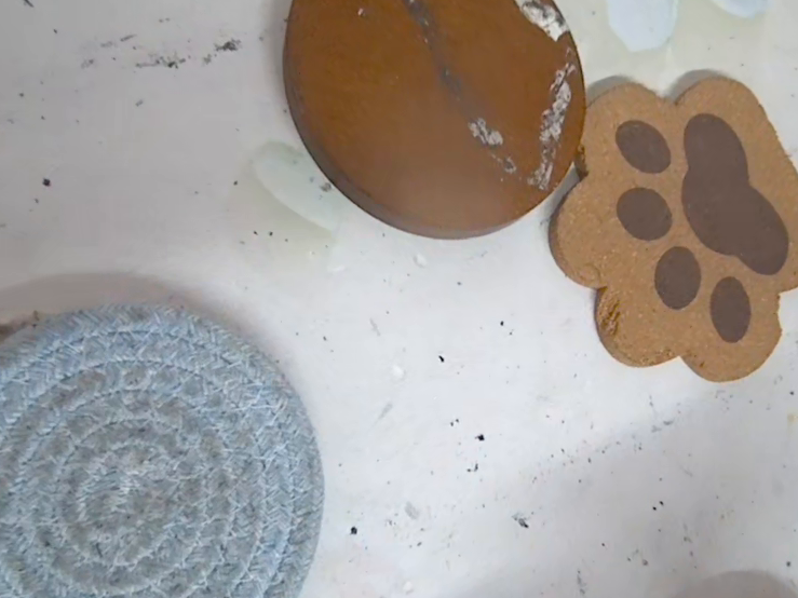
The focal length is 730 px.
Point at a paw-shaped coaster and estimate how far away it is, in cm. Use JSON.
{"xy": [689, 226], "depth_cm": 29.1}
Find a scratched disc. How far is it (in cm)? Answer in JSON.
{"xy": [430, 51], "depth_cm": 25.7}
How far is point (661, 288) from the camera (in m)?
0.281
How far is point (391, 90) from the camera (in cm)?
24.9
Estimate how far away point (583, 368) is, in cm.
27.1
